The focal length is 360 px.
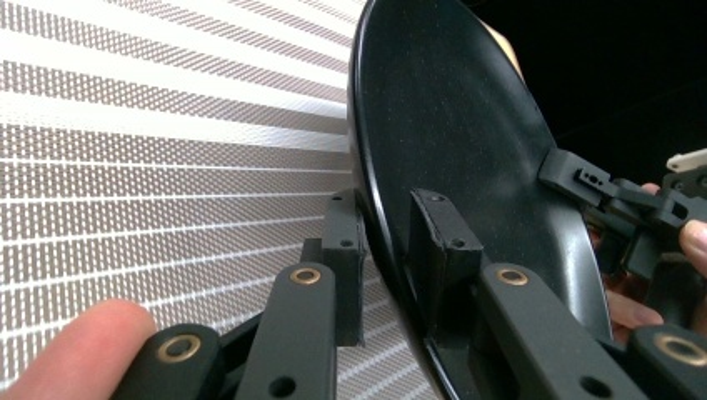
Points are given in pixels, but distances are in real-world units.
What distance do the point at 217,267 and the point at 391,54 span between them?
4.91 inches

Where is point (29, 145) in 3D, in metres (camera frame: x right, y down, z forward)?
(-0.104, -0.017, 0.115)

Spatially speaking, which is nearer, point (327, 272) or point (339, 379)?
point (327, 272)

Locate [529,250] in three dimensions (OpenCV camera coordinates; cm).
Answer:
(10.1, 2.9, 20.8)

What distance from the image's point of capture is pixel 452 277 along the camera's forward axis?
0.08 m

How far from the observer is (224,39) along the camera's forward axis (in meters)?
0.18

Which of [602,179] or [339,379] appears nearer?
[339,379]

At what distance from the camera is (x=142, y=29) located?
0.15m

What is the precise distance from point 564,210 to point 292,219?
17.2 cm

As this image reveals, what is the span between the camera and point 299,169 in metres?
0.19

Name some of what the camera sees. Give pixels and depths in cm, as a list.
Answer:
- plate (451, 157): 19.1 cm

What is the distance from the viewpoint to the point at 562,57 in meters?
1.03

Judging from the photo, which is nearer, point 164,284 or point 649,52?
point 164,284

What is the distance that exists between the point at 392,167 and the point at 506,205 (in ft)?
0.29

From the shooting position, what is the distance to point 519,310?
0.06m

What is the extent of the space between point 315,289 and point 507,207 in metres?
0.17

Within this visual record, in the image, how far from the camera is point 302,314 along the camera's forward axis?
0.198 ft

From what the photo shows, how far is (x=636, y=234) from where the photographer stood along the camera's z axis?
226 millimetres
